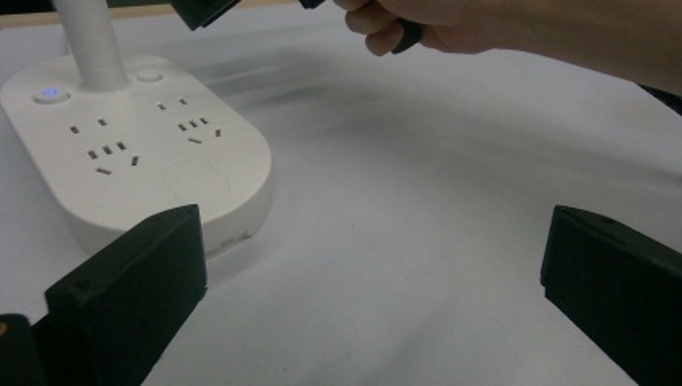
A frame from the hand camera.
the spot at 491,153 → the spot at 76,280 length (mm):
277
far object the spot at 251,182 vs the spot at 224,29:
spot at 224,29
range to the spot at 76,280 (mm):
59
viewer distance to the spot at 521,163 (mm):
274
